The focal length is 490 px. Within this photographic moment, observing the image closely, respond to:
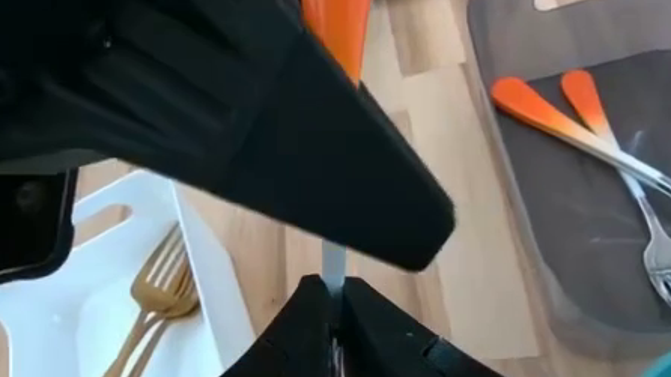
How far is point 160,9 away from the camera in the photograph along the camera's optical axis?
7.6 centimetres

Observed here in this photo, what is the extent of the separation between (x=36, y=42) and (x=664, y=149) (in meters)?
0.309

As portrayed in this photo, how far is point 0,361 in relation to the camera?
331 millimetres

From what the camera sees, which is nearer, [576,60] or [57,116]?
[57,116]

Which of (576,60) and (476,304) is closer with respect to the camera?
(476,304)

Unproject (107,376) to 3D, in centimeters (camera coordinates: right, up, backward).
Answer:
(-12.3, -10.2, -24.9)

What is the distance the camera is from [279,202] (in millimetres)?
75

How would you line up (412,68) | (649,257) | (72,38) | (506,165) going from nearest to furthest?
(72,38)
(649,257)
(506,165)
(412,68)

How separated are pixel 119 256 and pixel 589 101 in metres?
0.312

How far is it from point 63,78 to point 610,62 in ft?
1.089

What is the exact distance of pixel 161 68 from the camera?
0.076 m

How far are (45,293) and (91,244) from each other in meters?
0.047

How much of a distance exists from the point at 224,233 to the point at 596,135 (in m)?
0.238

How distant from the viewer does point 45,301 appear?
302mm

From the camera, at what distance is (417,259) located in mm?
78

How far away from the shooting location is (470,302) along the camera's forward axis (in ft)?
0.888

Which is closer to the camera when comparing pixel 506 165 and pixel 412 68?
pixel 506 165

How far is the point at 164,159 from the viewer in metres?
0.074

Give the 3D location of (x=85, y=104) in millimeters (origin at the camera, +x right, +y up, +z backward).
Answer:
(-39, 13, -73)

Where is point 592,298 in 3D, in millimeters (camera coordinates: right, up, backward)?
(129, -56, -254)

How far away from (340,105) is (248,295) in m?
0.253

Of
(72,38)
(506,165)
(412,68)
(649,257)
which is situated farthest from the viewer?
(412,68)

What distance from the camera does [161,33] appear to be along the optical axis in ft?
0.247
